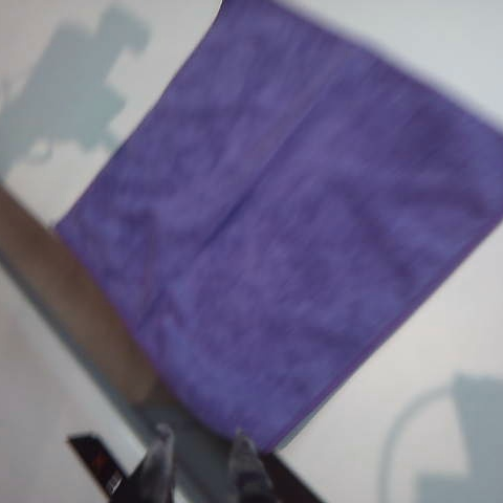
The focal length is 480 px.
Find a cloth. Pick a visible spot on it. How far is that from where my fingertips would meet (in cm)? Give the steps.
Where the fingertips would meet: pixel (205, 435), depth ≈ 9.6 cm
Cloth: pixel (297, 232), depth ≈ 35.5 cm
Forward = object depth - fingertip depth = 35.5 - 9.6 = 25.9 cm
Right of the fingertips ≈ 4.4 cm
Down from the fingertips ≈ -5.1 cm
Distance = √(forward² + right² + down²) = √(25.9² + 4.4² + (-5.1)²) = 26.8 cm
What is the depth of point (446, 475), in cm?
27.6
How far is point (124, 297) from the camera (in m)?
0.41
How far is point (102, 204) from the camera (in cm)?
45.6
